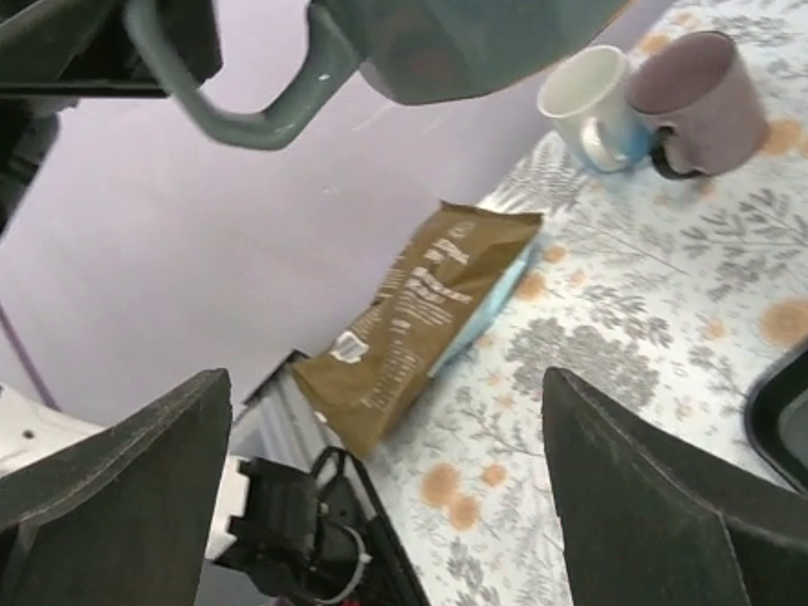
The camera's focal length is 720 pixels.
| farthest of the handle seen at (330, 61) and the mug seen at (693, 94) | The mug. |
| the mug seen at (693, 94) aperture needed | 86 millimeters. |
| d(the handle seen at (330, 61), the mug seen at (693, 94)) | 499 millimeters. |
